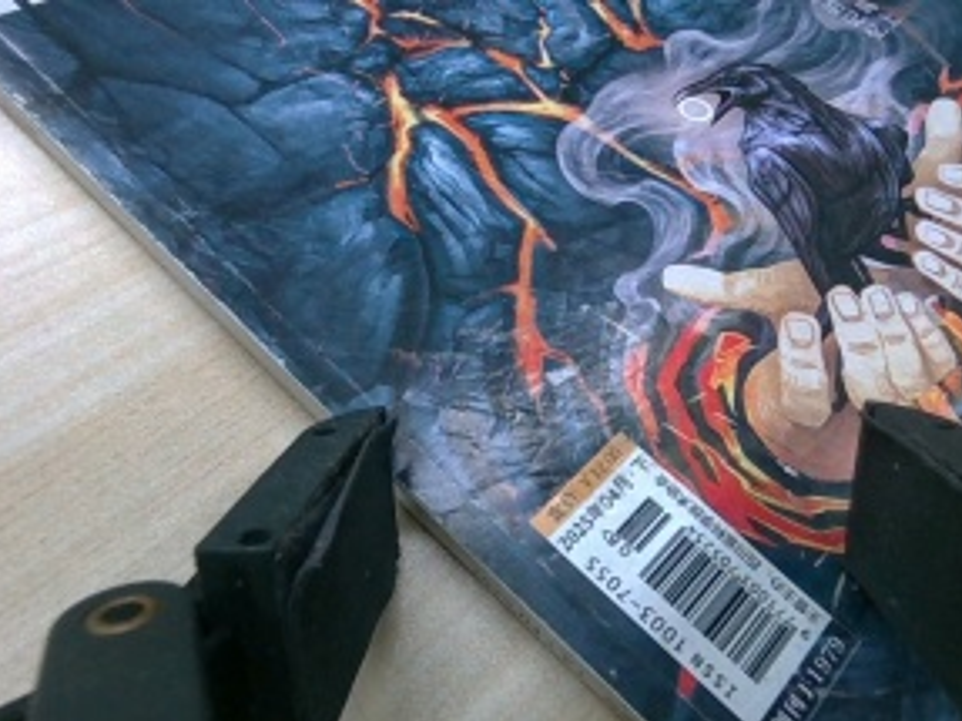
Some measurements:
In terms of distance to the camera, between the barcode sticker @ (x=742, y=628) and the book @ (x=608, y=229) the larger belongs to the book.
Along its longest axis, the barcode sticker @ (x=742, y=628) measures 40mm.
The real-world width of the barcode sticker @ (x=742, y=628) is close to 18mm.
